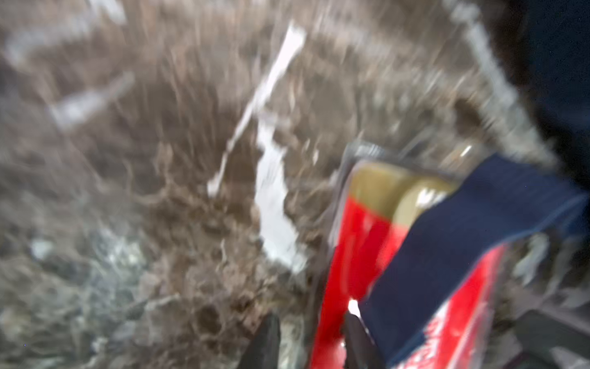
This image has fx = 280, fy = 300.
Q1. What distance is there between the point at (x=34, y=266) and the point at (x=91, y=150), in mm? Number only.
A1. 34

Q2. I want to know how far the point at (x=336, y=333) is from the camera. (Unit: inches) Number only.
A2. 4.2

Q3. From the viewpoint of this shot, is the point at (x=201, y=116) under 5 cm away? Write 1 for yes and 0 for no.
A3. 0

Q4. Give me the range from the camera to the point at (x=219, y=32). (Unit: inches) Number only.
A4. 3.2

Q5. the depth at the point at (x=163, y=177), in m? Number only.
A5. 0.085

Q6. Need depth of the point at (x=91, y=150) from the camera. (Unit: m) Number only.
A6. 0.080

